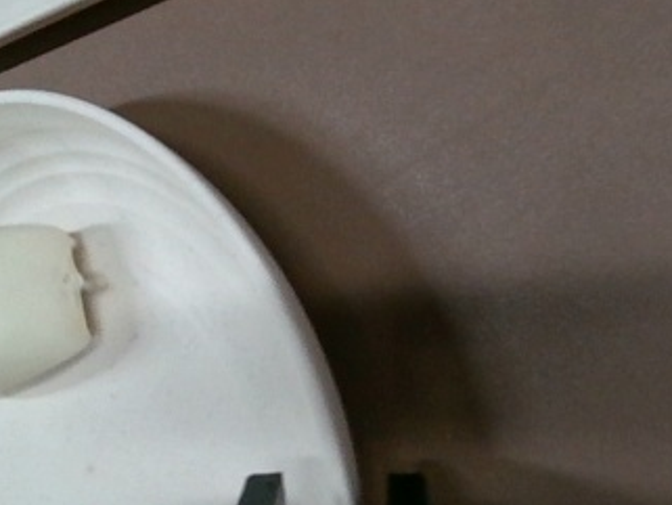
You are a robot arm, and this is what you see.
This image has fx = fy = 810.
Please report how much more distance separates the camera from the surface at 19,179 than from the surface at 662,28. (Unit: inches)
around 2.8 inches
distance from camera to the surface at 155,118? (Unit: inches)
around 7.9 inches
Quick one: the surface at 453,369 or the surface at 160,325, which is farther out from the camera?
the surface at 160,325
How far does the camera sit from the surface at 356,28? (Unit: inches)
around 6.6 inches
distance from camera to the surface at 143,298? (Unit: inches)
around 7.5 inches
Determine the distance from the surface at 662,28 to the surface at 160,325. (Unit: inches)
around 4.9 inches
